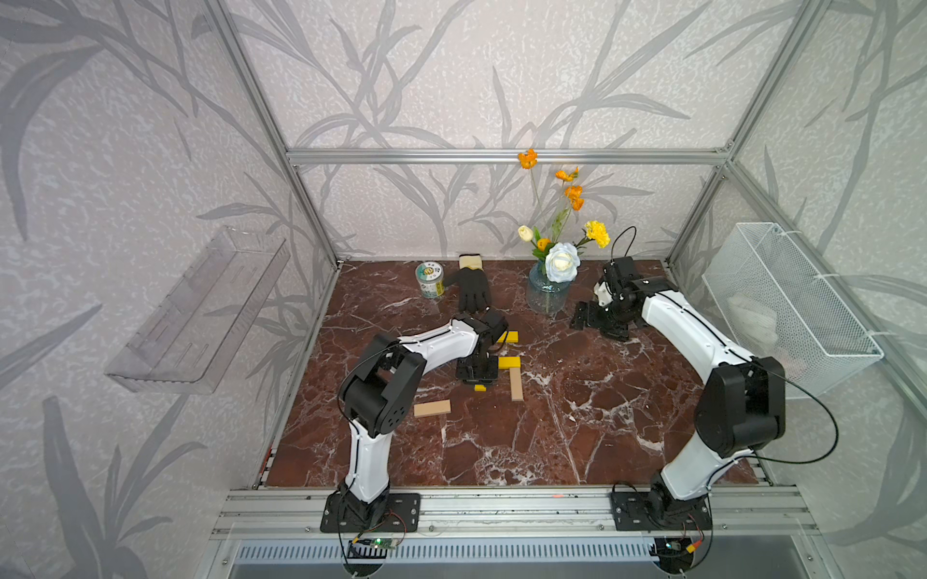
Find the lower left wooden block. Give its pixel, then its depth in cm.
(440, 406), 89.5 cm
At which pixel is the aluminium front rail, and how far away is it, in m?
(242, 514), 0.767 m
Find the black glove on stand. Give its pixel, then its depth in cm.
(472, 284), 115.8 cm
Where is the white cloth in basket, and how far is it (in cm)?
(755, 323), 77.7 cm
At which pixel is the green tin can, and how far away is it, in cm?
(429, 274), 108.4 cm
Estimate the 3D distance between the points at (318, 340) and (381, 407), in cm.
62.7
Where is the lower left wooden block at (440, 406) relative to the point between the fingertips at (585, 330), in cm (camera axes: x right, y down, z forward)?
-36.6, 19.2, -0.4
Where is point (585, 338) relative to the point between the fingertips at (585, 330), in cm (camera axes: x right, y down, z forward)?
3.9, 4.0, 13.8
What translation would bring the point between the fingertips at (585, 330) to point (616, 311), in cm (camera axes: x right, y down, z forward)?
2.2, -5.7, -15.6
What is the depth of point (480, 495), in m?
0.784
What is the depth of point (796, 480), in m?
0.785
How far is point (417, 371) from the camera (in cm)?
51.1
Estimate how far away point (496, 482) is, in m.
0.792
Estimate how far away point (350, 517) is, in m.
0.690
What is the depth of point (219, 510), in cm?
75.8
